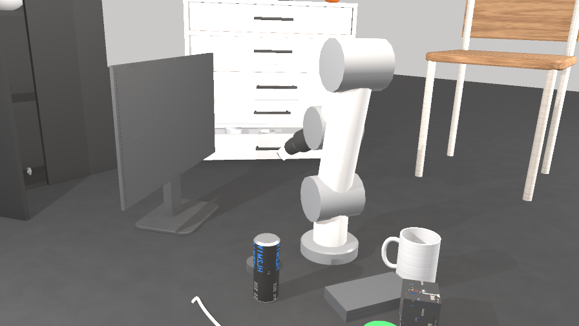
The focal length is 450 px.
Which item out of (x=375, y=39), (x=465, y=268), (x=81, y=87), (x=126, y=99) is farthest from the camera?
(x=81, y=87)

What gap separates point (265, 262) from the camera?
894mm

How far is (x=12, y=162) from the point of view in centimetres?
121.0

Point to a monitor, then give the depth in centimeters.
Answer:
[163,135], 117.5 centimeters

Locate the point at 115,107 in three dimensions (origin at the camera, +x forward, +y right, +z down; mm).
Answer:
(965, -370, -119)

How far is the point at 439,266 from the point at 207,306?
0.55 m

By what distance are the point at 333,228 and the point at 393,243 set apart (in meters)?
0.21

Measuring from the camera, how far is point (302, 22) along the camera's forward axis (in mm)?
1809

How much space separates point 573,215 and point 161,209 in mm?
1260

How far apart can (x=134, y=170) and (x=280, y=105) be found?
93.3 centimetres

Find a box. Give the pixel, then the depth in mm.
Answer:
(419, 303), 825 mm

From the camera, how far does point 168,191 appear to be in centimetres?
126.8

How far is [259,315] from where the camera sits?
88.3 cm

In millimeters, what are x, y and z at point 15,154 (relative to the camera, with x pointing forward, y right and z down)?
(1200, -724, -21)

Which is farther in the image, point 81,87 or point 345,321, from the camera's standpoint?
point 81,87

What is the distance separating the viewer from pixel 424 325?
835 millimetres

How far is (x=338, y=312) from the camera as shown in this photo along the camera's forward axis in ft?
2.93

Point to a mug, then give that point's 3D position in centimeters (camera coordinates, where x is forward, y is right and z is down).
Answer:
(415, 254), at (95.6, 26.6, 19.2)

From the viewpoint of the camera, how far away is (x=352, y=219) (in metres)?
1.33

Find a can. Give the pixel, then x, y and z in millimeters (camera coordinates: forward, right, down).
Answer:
[266,267], at (897, -45, 206)

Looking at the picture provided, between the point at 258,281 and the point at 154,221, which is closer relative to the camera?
the point at 258,281
